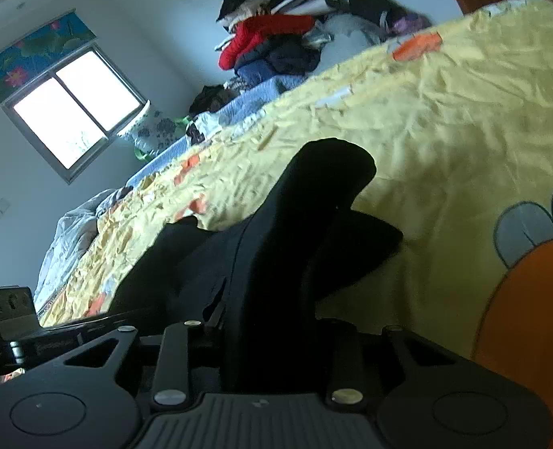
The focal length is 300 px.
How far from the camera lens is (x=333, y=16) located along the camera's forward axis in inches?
64.98

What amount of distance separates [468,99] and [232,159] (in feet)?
1.233

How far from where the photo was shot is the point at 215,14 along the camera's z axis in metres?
2.214

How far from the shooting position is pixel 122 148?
2.366 metres

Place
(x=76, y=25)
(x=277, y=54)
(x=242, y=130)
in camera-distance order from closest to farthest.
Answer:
(x=242, y=130) < (x=277, y=54) < (x=76, y=25)

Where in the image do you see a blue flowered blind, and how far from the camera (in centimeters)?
(35,57), 180.5 centimeters

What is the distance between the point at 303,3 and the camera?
1596mm

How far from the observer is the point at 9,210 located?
1.630 m

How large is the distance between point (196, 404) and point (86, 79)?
314.7cm

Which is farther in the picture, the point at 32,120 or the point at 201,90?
the point at 201,90

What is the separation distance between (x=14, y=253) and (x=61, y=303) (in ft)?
5.538

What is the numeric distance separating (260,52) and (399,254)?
1824 mm

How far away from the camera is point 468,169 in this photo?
15.5 centimetres

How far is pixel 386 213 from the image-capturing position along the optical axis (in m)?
0.177

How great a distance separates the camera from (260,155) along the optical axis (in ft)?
1.362

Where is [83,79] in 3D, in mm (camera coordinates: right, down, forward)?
(-1807, -1418, 2188)

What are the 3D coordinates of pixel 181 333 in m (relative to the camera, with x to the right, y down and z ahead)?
(-0.029, 0.033, 0.084)
